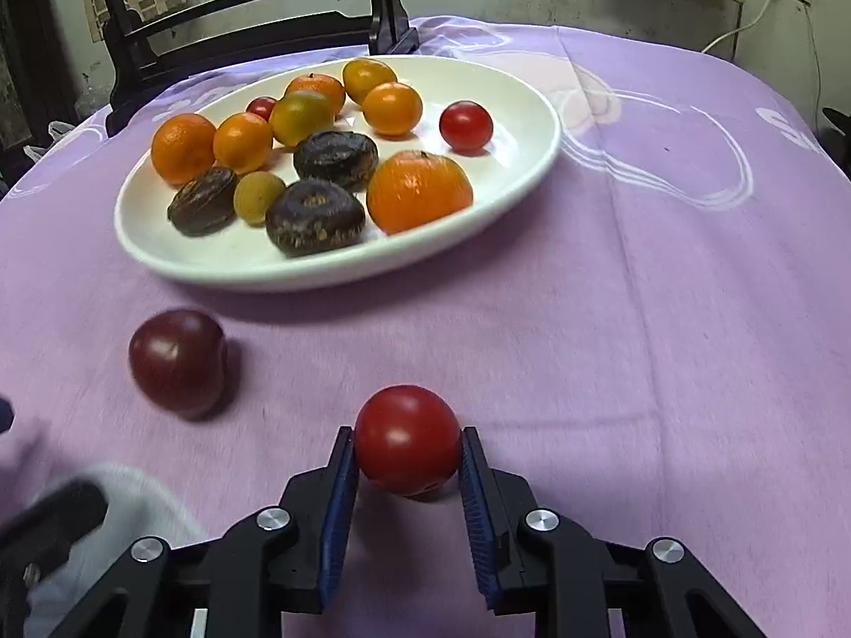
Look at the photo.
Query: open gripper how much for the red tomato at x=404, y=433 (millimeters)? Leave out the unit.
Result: 28
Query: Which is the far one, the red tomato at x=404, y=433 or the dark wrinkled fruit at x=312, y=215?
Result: dark wrinkled fruit
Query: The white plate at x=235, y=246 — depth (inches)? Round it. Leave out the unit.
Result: 8
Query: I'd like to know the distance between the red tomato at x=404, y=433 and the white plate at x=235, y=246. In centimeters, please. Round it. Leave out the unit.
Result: 14
